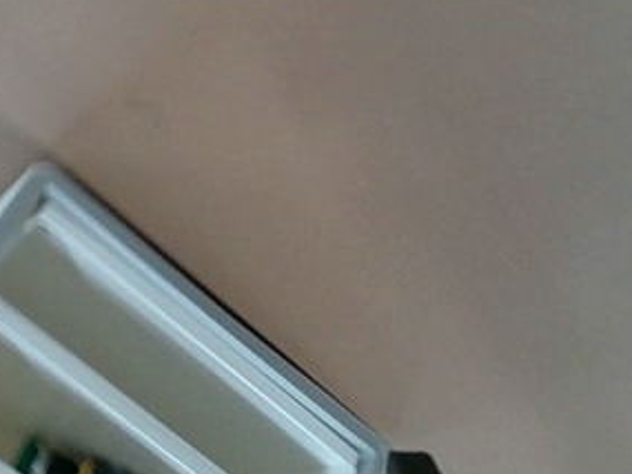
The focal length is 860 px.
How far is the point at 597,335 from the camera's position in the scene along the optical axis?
43.3 centimetres

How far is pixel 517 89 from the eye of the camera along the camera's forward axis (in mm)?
347

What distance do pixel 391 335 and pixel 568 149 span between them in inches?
6.33

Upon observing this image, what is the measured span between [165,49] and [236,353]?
7.84 inches

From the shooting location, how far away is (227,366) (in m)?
0.503

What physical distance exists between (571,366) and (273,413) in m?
0.172

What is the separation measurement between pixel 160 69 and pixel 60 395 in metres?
0.187

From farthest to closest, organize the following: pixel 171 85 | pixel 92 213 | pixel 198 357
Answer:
pixel 198 357
pixel 92 213
pixel 171 85

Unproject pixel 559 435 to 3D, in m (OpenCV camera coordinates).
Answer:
(0.129, 0.106, 0.498)

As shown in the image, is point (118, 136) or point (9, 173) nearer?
point (118, 136)

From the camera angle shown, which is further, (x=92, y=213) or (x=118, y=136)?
(x=92, y=213)

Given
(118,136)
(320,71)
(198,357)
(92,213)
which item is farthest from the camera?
(198,357)

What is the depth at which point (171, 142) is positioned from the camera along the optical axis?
0.424m

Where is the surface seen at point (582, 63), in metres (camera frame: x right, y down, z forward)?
(0.097, -0.065, 0.332)

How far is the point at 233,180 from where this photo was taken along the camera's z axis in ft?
1.409

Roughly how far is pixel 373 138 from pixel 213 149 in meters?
0.082

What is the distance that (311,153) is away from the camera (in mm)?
402

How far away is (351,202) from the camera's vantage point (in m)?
0.418

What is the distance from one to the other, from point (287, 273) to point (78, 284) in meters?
0.122

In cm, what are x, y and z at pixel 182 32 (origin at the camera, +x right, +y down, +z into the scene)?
(-5.9, -9.1, 37.2)

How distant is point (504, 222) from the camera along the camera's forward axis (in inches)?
15.72

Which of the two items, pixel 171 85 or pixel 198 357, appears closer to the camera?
pixel 171 85

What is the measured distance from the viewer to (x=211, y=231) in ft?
1.522
